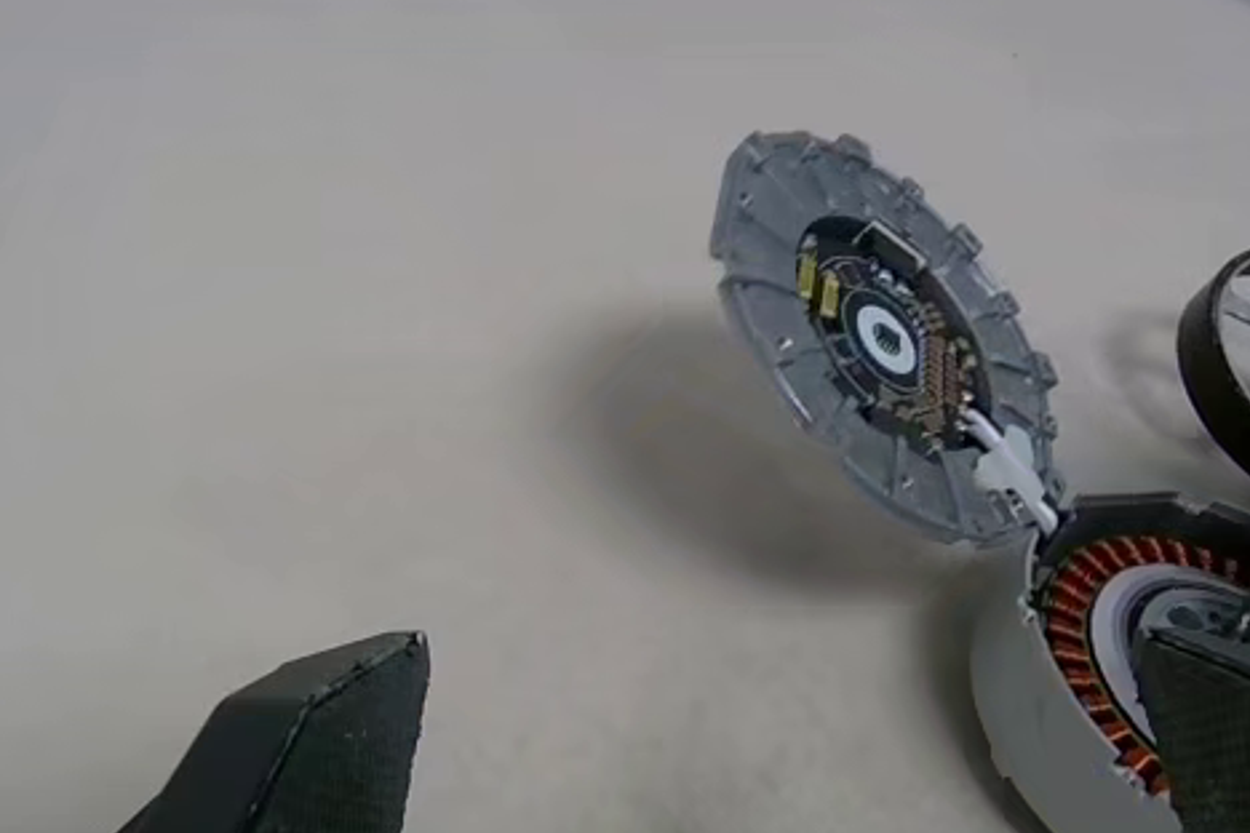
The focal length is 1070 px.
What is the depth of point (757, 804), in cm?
14.7
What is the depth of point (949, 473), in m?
0.156
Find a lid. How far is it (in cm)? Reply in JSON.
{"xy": [896, 351], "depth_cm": 16.8}
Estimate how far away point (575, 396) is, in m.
0.188
